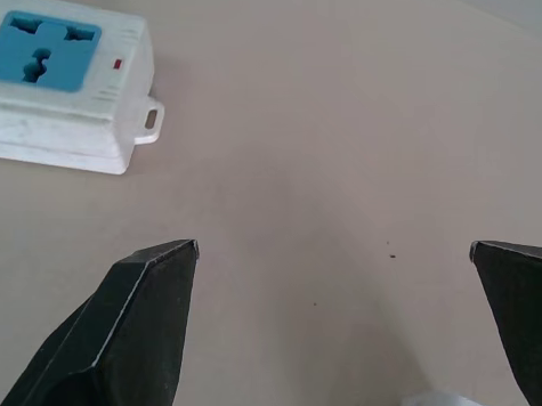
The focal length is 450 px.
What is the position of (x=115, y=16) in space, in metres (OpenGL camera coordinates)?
(-0.066, 0.080, -0.196)

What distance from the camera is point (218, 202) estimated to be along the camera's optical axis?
201 mm

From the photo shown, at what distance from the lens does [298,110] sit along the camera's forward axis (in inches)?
9.18

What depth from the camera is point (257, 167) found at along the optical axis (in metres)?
0.213

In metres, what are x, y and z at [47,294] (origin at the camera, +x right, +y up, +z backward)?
(-0.083, -0.034, -0.172)

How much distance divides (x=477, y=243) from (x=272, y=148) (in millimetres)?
131

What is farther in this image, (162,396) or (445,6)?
(445,6)

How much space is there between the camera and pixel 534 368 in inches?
3.02

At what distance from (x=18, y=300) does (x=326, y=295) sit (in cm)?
11.8

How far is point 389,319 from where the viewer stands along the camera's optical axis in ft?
0.621

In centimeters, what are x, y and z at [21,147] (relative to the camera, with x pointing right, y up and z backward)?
(-10.0, 2.2, -18.6)

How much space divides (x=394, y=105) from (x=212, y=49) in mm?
103

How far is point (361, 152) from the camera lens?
0.748 ft

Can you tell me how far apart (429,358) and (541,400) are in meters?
0.114

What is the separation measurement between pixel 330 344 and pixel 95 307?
13.0 centimetres

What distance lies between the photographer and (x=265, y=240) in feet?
0.646

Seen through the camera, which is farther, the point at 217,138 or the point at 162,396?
the point at 217,138

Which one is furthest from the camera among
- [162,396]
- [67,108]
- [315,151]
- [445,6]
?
[445,6]

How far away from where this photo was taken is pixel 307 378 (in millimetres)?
173

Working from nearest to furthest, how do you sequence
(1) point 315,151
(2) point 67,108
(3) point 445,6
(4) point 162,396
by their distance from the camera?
(4) point 162,396 < (2) point 67,108 < (1) point 315,151 < (3) point 445,6

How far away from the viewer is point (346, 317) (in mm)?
187

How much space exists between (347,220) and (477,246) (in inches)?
4.22

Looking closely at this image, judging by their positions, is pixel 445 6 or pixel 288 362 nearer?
pixel 288 362
